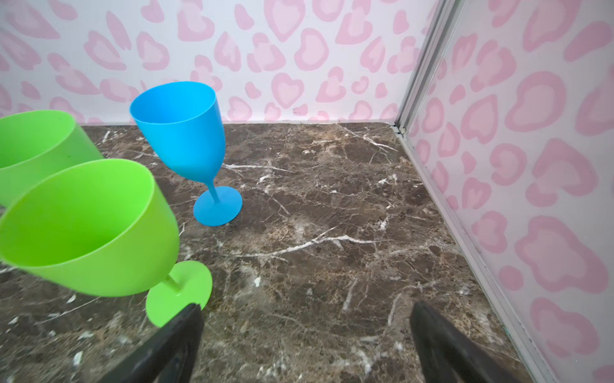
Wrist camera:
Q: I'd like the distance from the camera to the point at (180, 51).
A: 42.2 cm
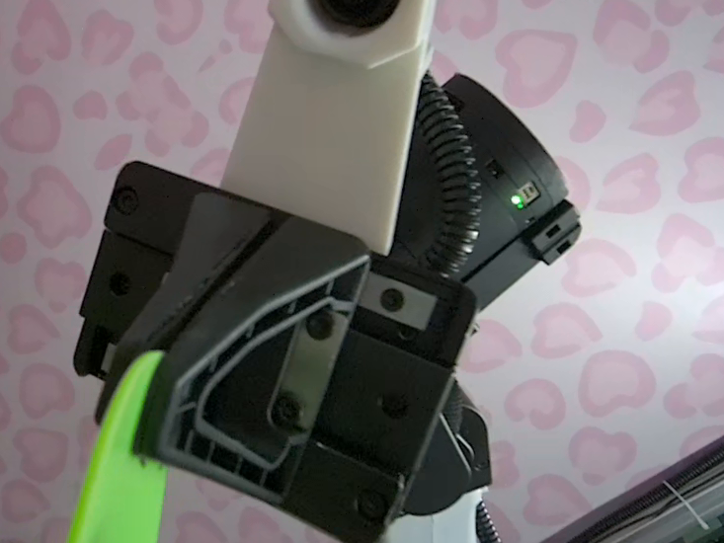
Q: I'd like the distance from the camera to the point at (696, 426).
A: 85.0 cm
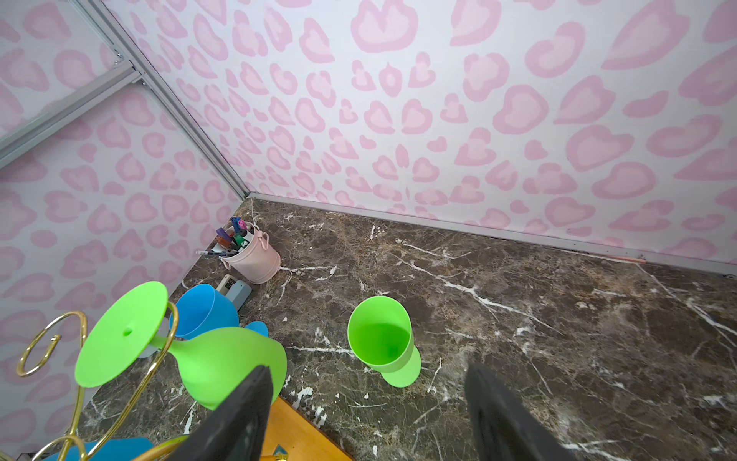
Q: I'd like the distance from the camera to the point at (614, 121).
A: 34.6 cm
